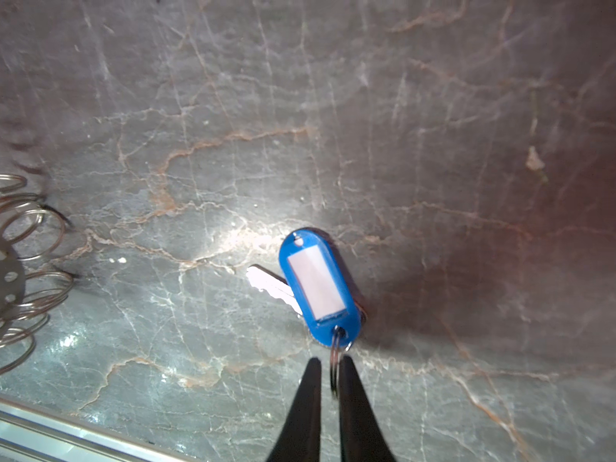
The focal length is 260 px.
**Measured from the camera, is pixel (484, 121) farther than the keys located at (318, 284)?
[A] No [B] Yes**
A

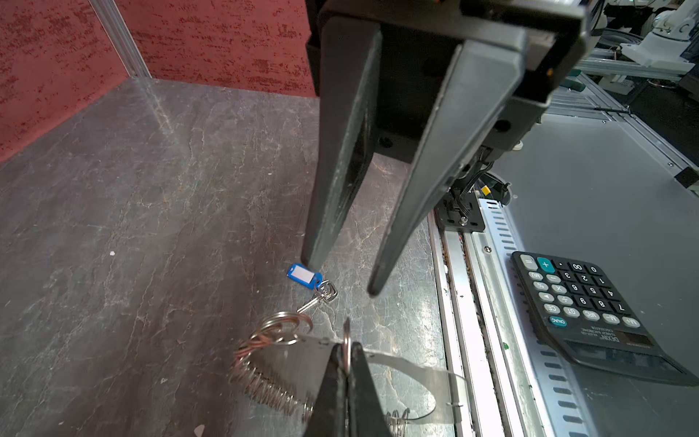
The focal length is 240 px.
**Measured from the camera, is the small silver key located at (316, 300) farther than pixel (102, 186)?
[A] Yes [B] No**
B

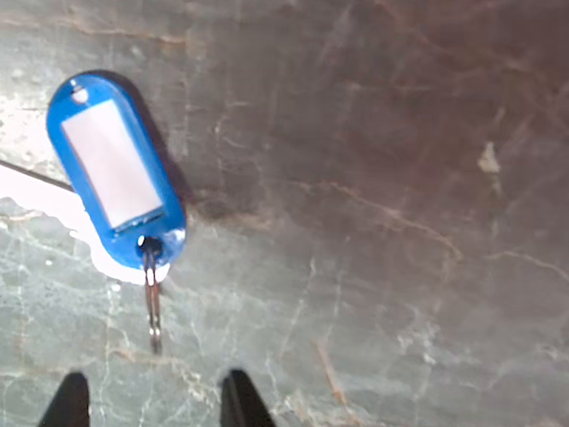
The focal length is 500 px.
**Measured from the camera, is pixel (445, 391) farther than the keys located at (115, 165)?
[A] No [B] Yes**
B

